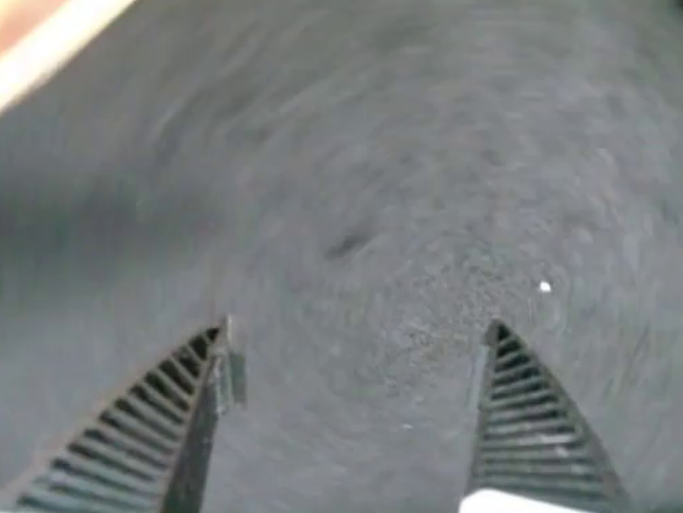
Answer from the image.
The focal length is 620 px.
Work out how far the surface at column 559, row 257 is from the camera's viewpoint. (Unit: centimetres) Tell me briefly.

Close to 19.9 centimeters.

What's the range from the camera to the surface at column 353, row 23? (Unit: centimetres) Tell me briefly.

Somewhere near 16.7 centimeters.

What's the 3D distance the surface at column 465, row 18 to the surface at column 353, row 23? (Unit: centimetres) Tell me briefly.

About 3.0 centimeters apart.

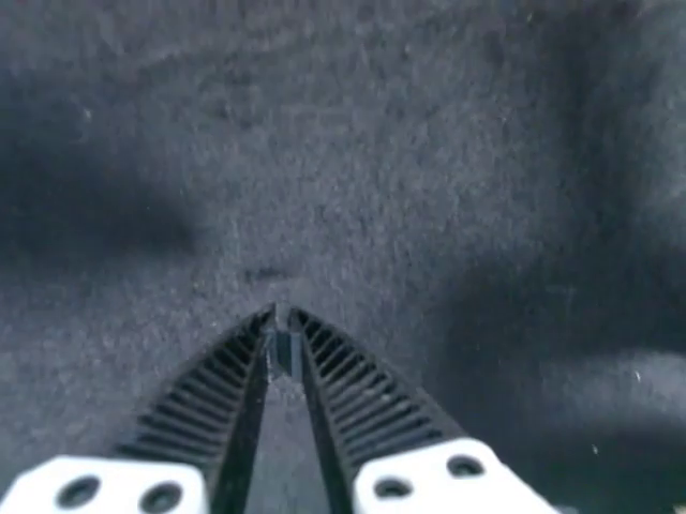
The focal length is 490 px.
Work out how far the surface at column 409, row 192 is from the camera's viewpoint. (Unit: centimetres) Tell me briefly.

Close to 14.7 centimeters.

What's the range from the camera to the surface at column 20, row 282? (Unit: centimetres) Tell me briefly.

Somewhere near 14.7 centimeters.

What's the 3D distance the surface at column 436, row 452 to the surface at column 20, row 282? (Unit: centimetres) Tell me briefly.

About 13.1 centimeters apart.

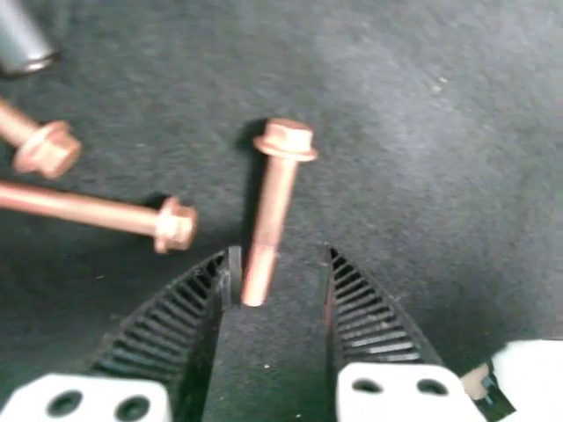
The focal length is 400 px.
Work out how far the surface at column 435, row 222 is from the camera's viewpoint. (Unit: centimetres) Tell me briefly.

Close to 14.0 centimeters.

What's the range from the camera to the surface at column 62, row 194? (Unit: centimetres) Tell me briefly.

Somewhere near 13.5 centimeters.

What's the 3D distance the surface at column 435, row 222 to the surface at column 62, row 112? (Unit: centimetres) Tell me briefly.

About 13.0 centimeters apart.

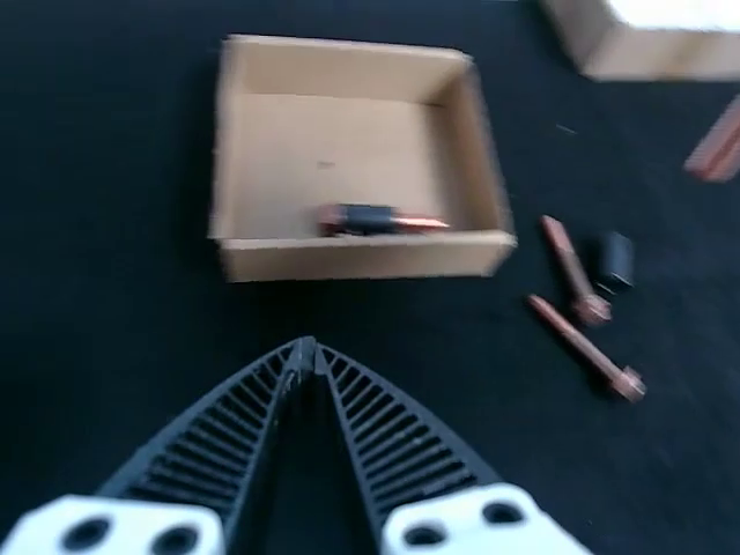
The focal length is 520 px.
Work out how far the surface at column 42, row 468 is from the camera's viewpoint. (Unit: centimetres) Tell me briefly.

Close to 23.2 centimeters.

What's the range from the camera to the surface at column 230, row 227? (Unit: centimetres) Tell me briefly.

Somewhere near 30.1 centimeters.

What's the 3D distance the surface at column 663, row 69 to the surface at column 466, row 31? (Unit: centimetres) Tell me briefly.

About 15.7 centimeters apart.

